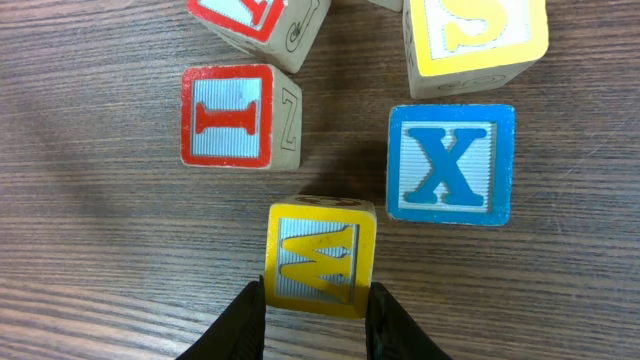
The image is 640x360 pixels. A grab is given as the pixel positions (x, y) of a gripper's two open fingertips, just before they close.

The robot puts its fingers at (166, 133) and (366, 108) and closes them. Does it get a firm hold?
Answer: Yes

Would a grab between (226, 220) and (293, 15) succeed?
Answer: No

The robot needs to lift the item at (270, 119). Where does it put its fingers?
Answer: [[168, 133], [365, 116]]

